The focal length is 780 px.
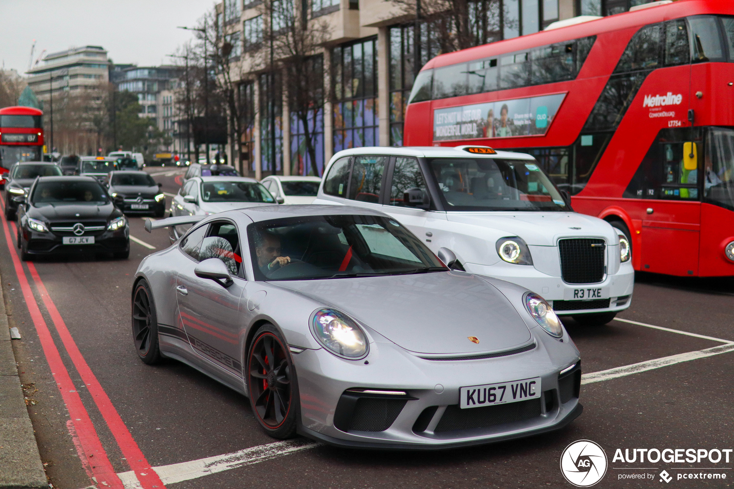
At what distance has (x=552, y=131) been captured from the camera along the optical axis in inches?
526

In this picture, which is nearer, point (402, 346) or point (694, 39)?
point (402, 346)

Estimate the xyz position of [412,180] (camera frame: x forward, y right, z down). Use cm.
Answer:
(883, 51, -72)

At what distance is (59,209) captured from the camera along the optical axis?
46.1 ft

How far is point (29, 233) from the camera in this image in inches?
528

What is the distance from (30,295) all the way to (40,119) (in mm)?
41009

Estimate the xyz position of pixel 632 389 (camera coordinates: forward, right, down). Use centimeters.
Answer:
(564, 192, 105)

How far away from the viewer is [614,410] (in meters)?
5.08

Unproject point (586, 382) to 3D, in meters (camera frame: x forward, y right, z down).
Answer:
(5.84, 1.64, 1.03)

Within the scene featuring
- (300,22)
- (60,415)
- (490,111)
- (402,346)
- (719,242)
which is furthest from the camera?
(300,22)

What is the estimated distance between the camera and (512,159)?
29.4 ft

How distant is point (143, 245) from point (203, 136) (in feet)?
141

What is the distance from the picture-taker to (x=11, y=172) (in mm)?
26469

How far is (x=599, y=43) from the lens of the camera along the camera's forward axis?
41.1 ft

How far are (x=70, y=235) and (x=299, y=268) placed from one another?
32.1ft

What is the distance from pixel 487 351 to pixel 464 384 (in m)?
0.30

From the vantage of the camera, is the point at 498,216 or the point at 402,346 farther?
the point at 498,216

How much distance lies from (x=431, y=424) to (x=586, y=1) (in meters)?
25.2

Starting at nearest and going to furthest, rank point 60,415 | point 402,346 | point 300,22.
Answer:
1. point 402,346
2. point 60,415
3. point 300,22

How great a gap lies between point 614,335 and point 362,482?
4.63 m

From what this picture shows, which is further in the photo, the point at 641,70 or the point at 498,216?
the point at 641,70

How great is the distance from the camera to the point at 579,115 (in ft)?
42.2

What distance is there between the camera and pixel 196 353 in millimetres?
5555
